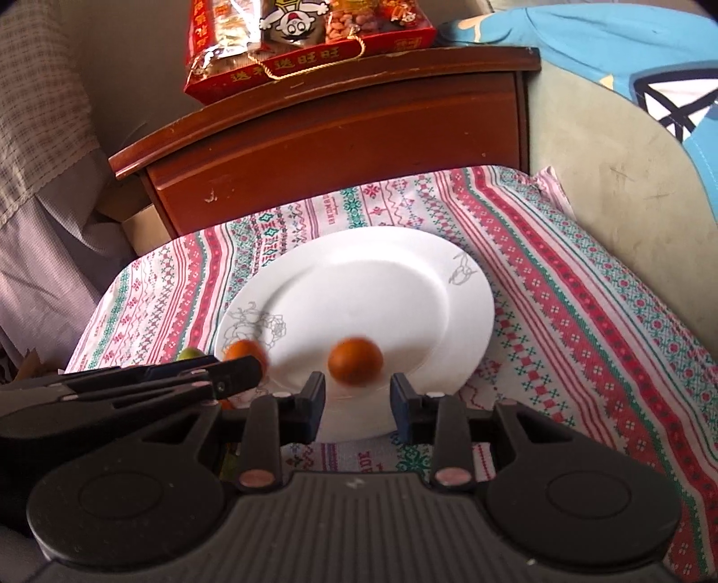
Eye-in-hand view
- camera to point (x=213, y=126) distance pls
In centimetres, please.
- 27.4 centimetres
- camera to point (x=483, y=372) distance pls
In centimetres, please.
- 19.0 centimetres
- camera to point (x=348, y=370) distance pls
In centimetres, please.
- 19.3 centimetres
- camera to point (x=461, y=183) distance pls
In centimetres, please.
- 34.9 centimetres
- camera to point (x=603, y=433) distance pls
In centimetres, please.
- 13.7 centimetres
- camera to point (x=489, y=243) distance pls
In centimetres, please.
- 27.8 centimetres
